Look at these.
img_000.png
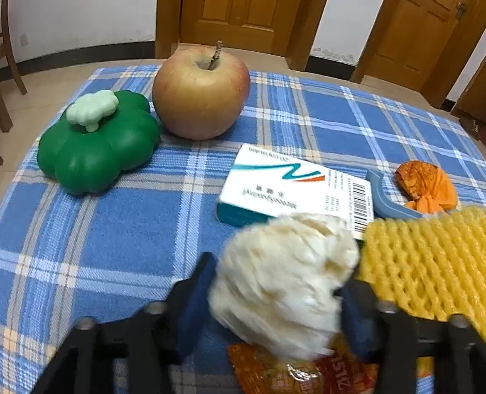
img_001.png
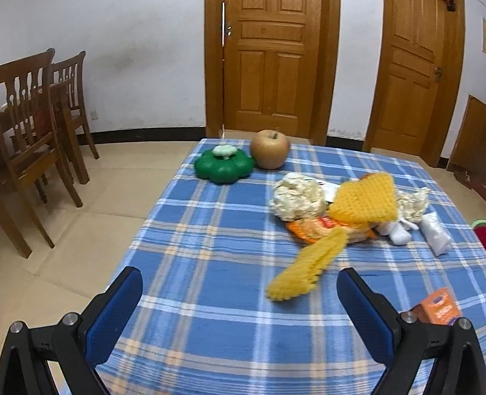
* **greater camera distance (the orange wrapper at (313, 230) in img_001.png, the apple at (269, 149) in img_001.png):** the apple
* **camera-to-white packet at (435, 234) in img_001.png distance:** 233 mm
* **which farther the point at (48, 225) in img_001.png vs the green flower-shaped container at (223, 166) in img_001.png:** the point at (48, 225) in img_001.png
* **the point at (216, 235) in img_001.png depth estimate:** 262 mm
